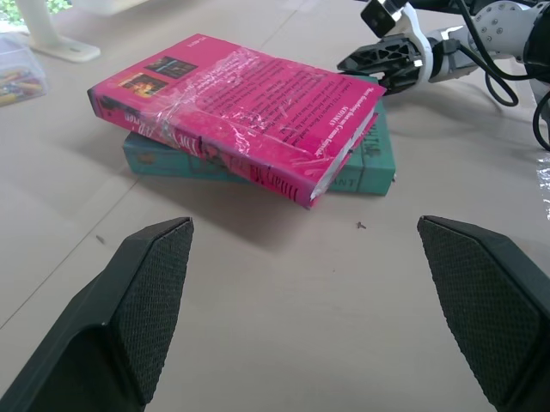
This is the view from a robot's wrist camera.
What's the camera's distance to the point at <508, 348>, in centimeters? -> 6.4
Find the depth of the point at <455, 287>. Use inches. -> 3.2
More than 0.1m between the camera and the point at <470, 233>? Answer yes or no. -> No
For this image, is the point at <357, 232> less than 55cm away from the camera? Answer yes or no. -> Yes
